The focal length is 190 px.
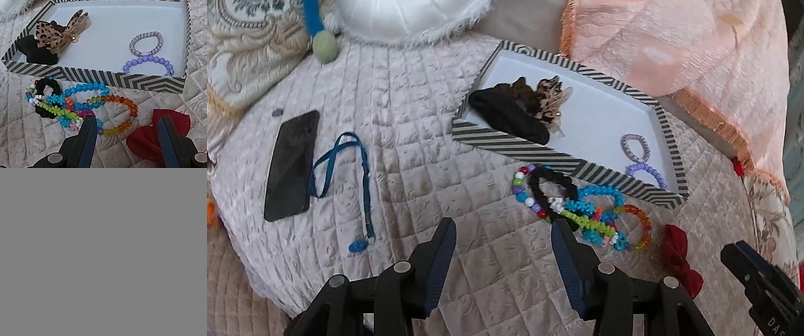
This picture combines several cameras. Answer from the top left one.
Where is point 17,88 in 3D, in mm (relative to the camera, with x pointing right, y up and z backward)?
(-158, -10, -332)

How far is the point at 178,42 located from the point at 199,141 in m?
0.176

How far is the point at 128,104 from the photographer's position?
0.259 meters

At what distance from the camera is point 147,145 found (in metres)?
0.191

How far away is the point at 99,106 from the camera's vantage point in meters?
0.270

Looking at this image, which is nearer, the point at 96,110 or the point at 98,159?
the point at 98,159

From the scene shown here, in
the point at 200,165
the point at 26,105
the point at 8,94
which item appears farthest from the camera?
the point at 8,94

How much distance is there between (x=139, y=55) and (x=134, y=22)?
0.096m

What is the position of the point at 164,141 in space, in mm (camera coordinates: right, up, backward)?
(33, -32, -102)

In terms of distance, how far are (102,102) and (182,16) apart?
0.239 metres

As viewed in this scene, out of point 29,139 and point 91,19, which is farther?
point 91,19

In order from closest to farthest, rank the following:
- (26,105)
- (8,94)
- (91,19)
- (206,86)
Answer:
(206,86) < (26,105) < (8,94) < (91,19)

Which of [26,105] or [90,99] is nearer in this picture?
[90,99]

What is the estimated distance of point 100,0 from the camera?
424mm

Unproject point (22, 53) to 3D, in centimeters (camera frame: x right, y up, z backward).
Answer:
(-17.4, 6.2, -38.8)

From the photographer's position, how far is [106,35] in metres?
0.361

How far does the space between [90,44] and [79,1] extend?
0.523 feet

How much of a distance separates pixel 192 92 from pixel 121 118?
105mm

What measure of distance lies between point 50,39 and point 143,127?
22.2 centimetres

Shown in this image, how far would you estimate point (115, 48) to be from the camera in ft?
1.097

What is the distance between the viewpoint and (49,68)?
0.971 feet

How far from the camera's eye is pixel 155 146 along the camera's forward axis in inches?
7.47

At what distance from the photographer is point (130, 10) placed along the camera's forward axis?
1.297 ft
